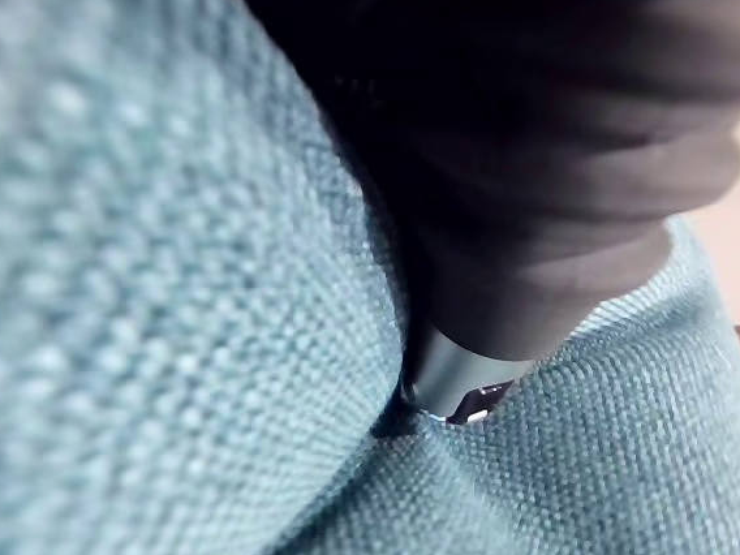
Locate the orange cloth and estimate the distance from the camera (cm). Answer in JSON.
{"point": null, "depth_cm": null}
Looking at this photo, what's the depth of pixel (540, 262)? (Unit: cm) Answer in JSON.
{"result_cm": 6.6}
distance camera pixel (267, 474)
(Unit: cm) Answer in JSON.
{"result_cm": 6.3}
Find the woven cloth and give the pixel. Answer in JSON.
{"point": [155, 280]}
